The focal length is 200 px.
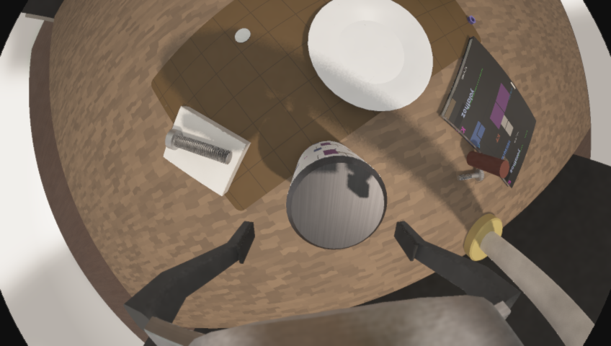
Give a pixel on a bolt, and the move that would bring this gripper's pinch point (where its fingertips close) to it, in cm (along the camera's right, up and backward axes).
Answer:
(197, 147), offset (-13.1, 5.9, -9.8)

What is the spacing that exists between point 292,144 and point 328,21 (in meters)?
0.153

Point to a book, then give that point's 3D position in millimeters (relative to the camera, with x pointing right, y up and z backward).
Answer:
(489, 109), at (270, 92, -201)

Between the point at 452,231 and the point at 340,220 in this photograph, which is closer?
the point at 340,220

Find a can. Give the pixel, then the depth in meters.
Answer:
[335, 197], 0.136 meters

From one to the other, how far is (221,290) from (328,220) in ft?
0.989

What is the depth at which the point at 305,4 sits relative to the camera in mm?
192

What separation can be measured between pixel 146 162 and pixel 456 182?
1.557 ft

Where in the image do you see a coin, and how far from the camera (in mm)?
(242, 35), 202 mm

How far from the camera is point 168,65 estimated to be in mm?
213

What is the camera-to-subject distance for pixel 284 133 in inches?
9.24

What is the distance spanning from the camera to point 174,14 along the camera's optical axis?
0.633 ft

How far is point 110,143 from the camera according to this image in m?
0.245

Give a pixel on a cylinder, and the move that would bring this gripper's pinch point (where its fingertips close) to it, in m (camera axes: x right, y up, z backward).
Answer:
(488, 163), offset (0.225, 0.042, -0.083)

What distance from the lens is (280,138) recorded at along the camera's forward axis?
23.6cm

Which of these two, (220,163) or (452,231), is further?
(452,231)

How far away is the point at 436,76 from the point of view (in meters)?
0.209

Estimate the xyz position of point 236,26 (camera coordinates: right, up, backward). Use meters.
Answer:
(-0.087, 0.186, -0.201)

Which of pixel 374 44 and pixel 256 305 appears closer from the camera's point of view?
pixel 374 44

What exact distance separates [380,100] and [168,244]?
0.395m

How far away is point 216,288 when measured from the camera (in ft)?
1.010

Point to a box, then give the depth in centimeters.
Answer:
[202, 165], 22.6 centimeters

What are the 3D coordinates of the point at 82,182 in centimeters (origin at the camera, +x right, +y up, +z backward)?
(-52.8, -2.1, -27.0)
